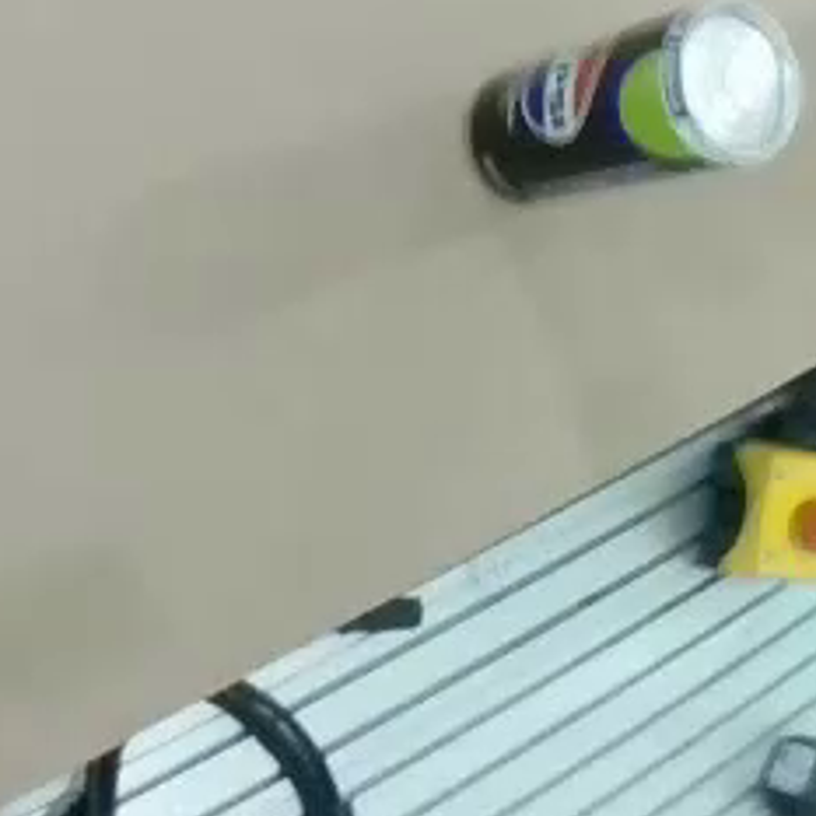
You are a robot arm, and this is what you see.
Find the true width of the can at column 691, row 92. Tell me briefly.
5.3 centimetres
